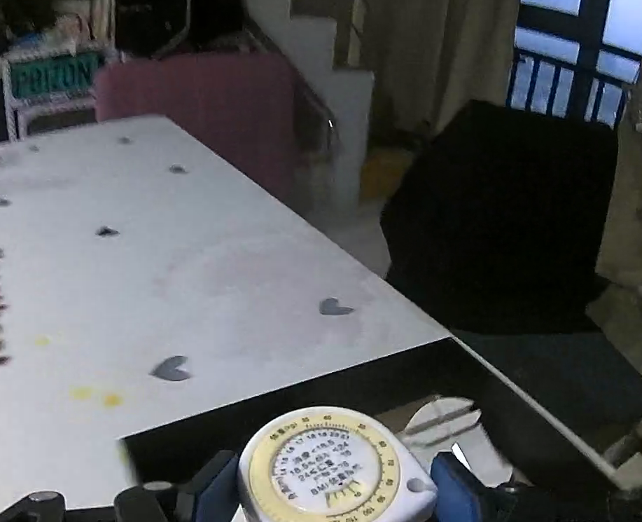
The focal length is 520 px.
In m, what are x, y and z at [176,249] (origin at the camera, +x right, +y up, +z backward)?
(-0.147, 0.014, -0.515)

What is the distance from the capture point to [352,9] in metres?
2.14

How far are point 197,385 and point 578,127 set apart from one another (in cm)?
91.5

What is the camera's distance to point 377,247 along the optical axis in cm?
214.9

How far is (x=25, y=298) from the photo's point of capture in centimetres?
42.1

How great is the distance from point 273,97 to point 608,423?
1570 millimetres

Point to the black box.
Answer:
[281, 410]

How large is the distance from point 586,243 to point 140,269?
95.8 cm

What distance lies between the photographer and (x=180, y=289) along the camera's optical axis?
451 mm

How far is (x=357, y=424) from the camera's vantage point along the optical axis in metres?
0.14

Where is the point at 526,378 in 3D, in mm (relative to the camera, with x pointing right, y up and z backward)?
(370, -204, -868)

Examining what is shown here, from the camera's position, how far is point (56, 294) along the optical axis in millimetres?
429

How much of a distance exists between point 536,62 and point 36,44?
2307 millimetres

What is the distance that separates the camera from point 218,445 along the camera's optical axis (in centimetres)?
24.1

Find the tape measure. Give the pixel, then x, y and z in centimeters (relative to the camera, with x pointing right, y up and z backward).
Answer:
(335, 485), at (0.3, -5.6, -12.3)

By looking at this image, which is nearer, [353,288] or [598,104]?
[353,288]

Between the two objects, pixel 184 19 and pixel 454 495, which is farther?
pixel 184 19

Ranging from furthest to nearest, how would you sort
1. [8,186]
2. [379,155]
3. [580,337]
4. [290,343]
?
[379,155]
[580,337]
[8,186]
[290,343]

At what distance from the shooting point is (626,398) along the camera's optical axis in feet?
2.75
